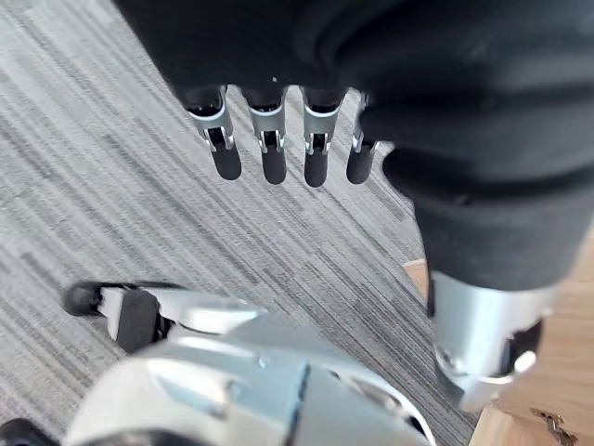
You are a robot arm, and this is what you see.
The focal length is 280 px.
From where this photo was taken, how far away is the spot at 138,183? The depth is 57.5cm.
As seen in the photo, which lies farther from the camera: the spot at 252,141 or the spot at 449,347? Looks like the spot at 252,141.
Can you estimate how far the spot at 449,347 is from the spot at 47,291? It's about 63.1cm.
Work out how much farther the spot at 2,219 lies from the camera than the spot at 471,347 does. 40.9cm behind.
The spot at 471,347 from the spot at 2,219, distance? Looks like 70.2cm.
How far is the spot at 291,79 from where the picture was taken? 6.2cm from the camera.
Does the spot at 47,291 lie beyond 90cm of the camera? No.
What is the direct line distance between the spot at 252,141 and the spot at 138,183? approx 26.8cm
